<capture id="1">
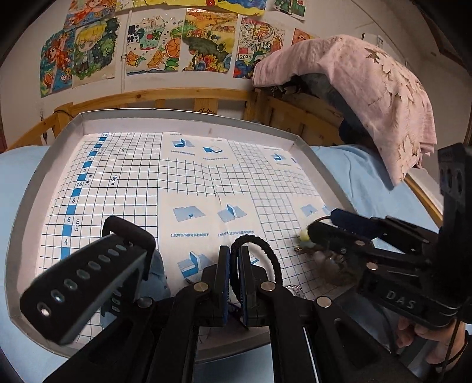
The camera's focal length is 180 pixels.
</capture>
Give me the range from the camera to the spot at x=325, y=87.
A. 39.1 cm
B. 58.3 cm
A. 39.1 cm
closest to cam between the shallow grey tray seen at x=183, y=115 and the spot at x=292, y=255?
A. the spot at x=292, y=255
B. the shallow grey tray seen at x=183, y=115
A. the spot at x=292, y=255
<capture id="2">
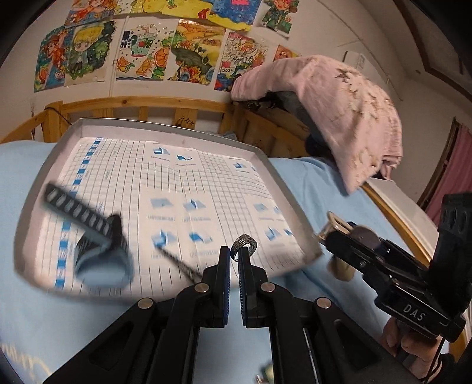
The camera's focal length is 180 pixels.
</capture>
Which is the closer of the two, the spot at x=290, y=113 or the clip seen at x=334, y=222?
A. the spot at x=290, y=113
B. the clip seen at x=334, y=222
B. the clip seen at x=334, y=222
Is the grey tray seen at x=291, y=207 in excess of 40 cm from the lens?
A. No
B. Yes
A. No
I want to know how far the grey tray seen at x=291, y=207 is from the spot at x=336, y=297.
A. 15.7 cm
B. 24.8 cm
A. 15.7 cm
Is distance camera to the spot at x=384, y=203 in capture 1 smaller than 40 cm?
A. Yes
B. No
A. Yes
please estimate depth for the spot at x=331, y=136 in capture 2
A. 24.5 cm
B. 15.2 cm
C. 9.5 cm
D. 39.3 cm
D. 39.3 cm
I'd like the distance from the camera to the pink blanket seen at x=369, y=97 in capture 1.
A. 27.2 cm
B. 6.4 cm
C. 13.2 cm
A. 27.2 cm
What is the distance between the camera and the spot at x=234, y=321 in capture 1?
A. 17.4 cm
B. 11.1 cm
B. 11.1 cm
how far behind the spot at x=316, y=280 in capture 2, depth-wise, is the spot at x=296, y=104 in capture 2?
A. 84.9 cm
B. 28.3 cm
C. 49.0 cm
B. 28.3 cm
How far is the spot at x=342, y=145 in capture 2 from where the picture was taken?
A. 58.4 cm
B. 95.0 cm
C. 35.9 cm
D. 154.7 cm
C. 35.9 cm
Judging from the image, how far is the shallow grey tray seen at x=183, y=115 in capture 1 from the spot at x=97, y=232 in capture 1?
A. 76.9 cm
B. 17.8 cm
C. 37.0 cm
B. 17.8 cm
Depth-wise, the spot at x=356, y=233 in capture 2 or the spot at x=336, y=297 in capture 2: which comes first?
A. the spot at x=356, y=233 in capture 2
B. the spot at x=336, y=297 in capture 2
A. the spot at x=356, y=233 in capture 2
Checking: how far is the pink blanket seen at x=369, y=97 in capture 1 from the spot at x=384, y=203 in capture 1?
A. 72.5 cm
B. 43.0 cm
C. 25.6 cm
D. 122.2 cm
C. 25.6 cm
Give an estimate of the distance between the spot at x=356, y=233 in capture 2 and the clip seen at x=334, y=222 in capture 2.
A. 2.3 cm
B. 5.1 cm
A. 2.3 cm
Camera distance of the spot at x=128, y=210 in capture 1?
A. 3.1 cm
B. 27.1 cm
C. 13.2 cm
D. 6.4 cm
C. 13.2 cm
